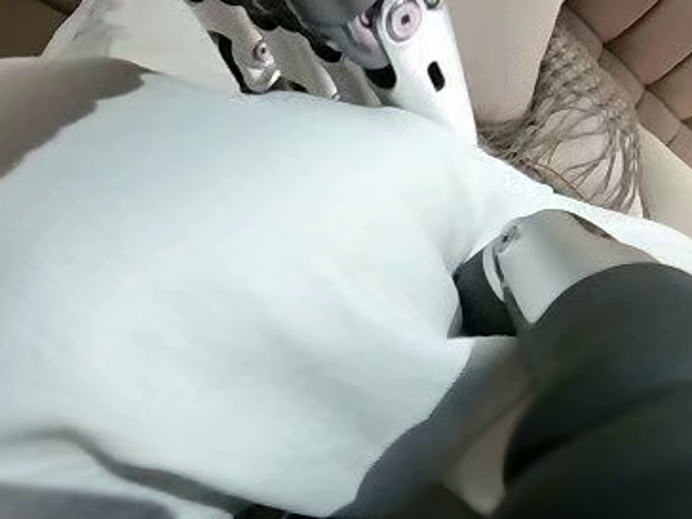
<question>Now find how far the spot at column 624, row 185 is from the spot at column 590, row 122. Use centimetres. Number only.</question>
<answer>15</answer>
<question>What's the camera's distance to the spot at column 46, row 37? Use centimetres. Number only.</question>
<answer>73</answer>
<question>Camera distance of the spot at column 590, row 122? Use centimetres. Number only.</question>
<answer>103</answer>
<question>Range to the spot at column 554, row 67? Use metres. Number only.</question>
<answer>1.06</answer>
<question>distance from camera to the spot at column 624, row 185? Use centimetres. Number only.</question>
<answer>109</answer>
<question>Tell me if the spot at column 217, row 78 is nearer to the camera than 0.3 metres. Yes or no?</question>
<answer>no</answer>
